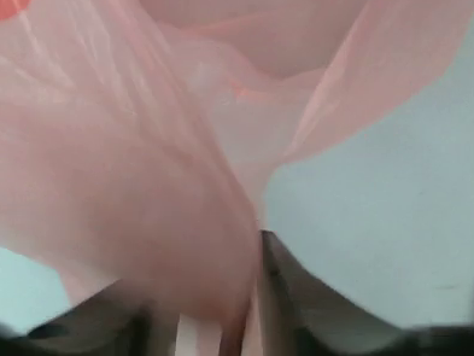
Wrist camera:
end effector lateral offset to the bag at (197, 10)	Left 1.5 centimetres.
approach-axis distance from the jaw tips to the bag	20.4 centimetres.
